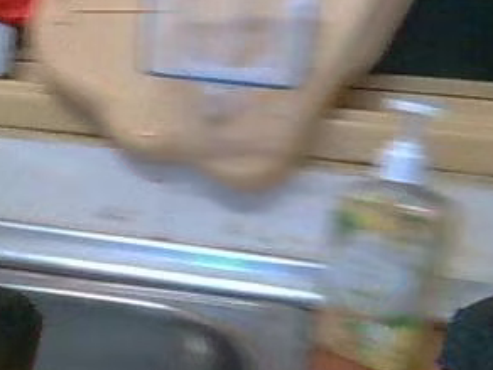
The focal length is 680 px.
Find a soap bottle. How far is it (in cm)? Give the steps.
Position in the image: (387, 249)
Edge pixels: (362, 361), (416, 104)
Size in pixels = sqrt((416 - 362)^2 + (361 - 104)^2) = 263 px
True size ≈ 17.7 cm
Depth = focal length * true size / size in pixels = 680 * 17.7 / 263 = 45.8 cm
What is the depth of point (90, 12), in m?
0.57
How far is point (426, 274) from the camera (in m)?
0.45
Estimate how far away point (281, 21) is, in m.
0.51
